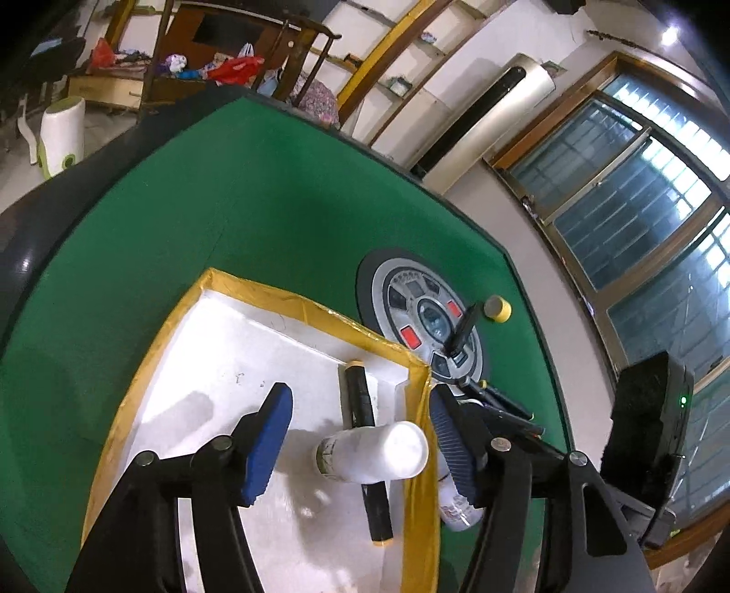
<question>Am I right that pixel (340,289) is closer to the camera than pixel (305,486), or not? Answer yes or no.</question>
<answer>no</answer>
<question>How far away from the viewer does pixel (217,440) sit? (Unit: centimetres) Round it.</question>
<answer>about 7 cm</answer>
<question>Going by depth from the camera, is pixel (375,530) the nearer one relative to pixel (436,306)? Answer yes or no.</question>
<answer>yes</answer>
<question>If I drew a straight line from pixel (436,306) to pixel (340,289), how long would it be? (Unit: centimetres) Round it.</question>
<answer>about 15 cm</answer>
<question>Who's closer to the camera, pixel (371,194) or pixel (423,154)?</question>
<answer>pixel (371,194)</answer>
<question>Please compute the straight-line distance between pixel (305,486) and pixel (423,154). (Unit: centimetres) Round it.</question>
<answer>about 206 cm</answer>
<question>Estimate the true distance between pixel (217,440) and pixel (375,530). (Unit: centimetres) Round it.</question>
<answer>about 14 cm</answer>
